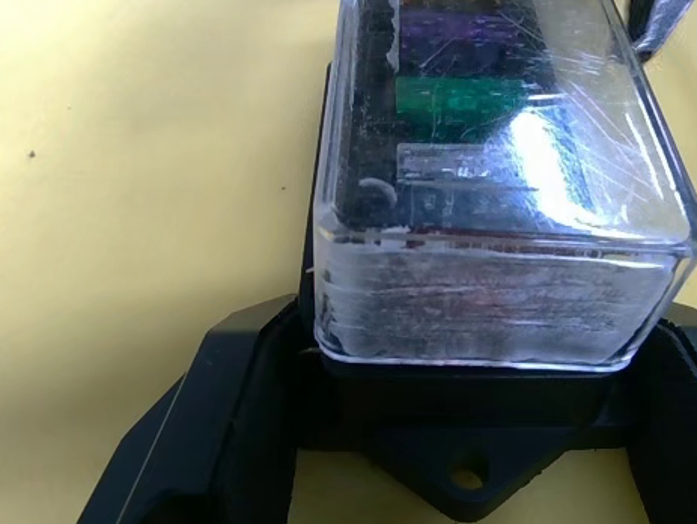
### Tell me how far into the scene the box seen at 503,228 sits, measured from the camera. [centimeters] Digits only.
6.1

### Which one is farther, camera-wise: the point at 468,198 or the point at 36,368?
point at 36,368

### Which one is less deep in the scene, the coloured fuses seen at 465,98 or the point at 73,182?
coloured fuses seen at 465,98

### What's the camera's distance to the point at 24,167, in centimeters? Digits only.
14.4

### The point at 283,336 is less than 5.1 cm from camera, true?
nope

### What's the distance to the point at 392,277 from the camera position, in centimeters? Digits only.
6.4

